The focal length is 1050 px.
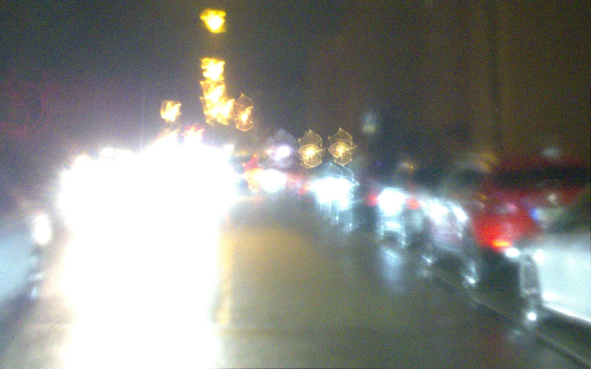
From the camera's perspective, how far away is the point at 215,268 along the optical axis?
15049mm

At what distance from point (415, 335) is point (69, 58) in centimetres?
4490

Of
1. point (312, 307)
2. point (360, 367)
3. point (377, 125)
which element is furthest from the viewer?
point (377, 125)

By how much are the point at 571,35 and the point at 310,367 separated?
3639cm

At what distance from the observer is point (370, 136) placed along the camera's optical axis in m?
38.9

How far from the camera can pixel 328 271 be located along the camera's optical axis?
15.1m

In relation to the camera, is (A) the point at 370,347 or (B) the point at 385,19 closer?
(A) the point at 370,347

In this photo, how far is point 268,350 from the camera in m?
8.70

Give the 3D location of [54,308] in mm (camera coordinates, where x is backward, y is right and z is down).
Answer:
(-10890, -2474, 1312)

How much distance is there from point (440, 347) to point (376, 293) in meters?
3.52

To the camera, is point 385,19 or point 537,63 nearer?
point 537,63

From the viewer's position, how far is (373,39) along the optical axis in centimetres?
7940

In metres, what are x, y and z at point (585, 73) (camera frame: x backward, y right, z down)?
(-41.93, 11.62, -4.25)

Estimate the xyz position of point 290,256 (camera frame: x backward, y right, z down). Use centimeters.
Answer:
(-1753, -6, 126)

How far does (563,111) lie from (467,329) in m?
33.4

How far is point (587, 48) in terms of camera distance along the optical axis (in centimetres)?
4195

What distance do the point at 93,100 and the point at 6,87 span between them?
13.6 m

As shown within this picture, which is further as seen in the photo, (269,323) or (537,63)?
(537,63)

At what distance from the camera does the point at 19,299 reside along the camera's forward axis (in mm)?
9574

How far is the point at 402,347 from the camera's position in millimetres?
8941

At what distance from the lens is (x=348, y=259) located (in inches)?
672

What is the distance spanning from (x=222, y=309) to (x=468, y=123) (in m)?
43.1

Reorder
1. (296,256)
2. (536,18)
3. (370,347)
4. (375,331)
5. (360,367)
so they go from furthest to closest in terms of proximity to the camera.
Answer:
(536,18) > (296,256) > (375,331) > (370,347) > (360,367)
